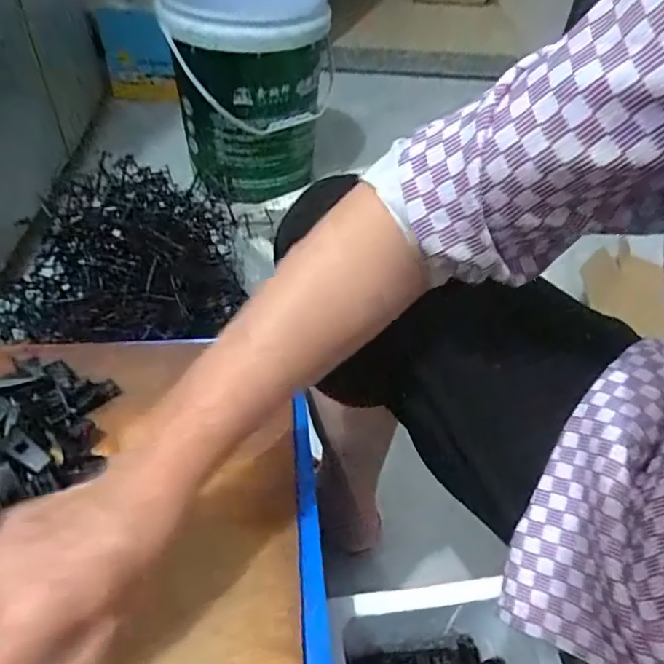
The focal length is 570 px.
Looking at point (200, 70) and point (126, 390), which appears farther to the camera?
point (200, 70)

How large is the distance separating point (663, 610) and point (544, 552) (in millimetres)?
81

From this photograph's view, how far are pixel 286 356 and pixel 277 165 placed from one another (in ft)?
3.043

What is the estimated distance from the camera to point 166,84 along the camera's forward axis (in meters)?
1.526

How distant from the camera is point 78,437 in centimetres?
42.1

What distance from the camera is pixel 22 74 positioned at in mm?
1252

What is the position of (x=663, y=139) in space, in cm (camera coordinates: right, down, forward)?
(13.6, -7.9, 23.7)

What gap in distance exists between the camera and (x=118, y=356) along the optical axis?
0.488m

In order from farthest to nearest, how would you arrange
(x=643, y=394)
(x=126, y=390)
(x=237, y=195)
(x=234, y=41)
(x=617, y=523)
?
(x=237, y=195) → (x=234, y=41) → (x=126, y=390) → (x=643, y=394) → (x=617, y=523)

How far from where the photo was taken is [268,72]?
1.006 meters

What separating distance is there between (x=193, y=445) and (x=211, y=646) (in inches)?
5.34

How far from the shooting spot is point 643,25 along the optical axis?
0.228 metres

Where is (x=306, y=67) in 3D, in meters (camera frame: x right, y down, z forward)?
(-0.046, -0.467, 1.039)

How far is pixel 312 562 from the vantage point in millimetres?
383

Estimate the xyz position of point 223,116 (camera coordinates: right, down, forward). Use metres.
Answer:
(-0.197, -0.388, 1.059)

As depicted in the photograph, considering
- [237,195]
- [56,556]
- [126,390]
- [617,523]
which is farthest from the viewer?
[237,195]

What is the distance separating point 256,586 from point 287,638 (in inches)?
1.47

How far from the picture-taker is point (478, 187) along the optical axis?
0.284m

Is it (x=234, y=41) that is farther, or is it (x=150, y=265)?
(x=234, y=41)

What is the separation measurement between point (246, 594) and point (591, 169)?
0.309m

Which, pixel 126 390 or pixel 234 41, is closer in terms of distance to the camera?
pixel 126 390

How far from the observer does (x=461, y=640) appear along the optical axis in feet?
1.722

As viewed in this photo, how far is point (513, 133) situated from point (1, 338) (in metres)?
0.862
